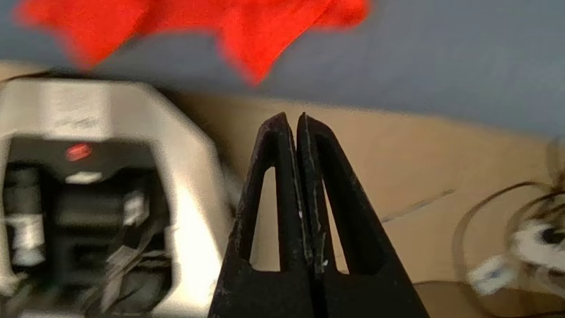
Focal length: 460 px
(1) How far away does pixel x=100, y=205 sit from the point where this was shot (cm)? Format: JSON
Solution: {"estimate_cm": 82.8}
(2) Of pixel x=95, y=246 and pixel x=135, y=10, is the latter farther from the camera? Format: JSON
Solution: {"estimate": false}
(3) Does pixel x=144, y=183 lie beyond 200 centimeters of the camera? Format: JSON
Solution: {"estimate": false}
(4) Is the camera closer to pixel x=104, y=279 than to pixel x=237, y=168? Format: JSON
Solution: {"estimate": true}
